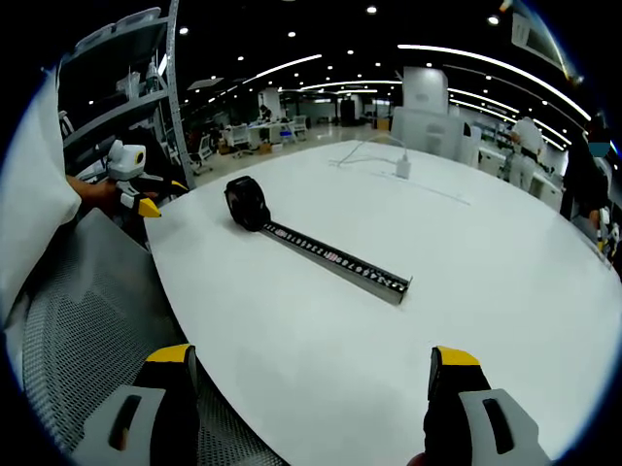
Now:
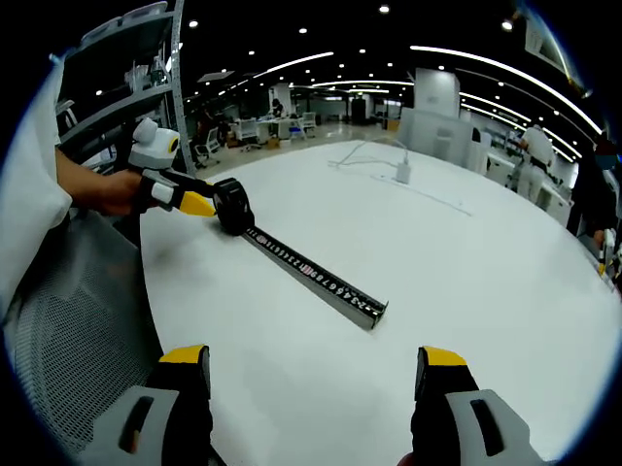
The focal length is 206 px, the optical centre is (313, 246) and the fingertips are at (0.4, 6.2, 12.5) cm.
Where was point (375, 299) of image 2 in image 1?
[399, 276]
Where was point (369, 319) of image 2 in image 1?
[397, 295]
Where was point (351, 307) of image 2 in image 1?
[378, 285]
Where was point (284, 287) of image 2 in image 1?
[309, 274]
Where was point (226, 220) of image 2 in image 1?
[243, 217]
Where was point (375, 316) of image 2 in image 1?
[402, 292]
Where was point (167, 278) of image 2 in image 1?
[187, 274]
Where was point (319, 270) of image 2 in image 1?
[343, 256]
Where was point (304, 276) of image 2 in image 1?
[330, 262]
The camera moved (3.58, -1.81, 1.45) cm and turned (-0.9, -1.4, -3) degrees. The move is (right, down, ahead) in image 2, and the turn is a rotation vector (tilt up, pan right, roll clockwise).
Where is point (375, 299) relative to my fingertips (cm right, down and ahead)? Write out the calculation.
Same point in image 1: (399, 276)
Lens distortion: too large to triangulate
Depth by eye: about 19.7 cm
Right of the camera: about 6.3 cm
Down from the camera: about 5.3 cm
From the fingertips = (right, down, depth) - fingertips = (6.3, 5.3, 19.7) - (0.4, 6.2, 12.5) = (5.9, -0.9, 7.2) cm
Would closing now pinch that exact spot? no
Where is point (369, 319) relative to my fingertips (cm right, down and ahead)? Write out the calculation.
Same point in image 1: (397, 295)
Lens distortion: too large to triangulate
Depth by eye: about 18.5 cm
Right of the camera: about 5.5 cm
Down from the camera: about 7.0 cm
From the fingertips = (right, down, depth) - fingertips = (5.5, 7.0, 18.5) - (0.4, 6.2, 12.5) = (5.1, 0.8, 6.0) cm
Would closing now pinch that exact spot? no
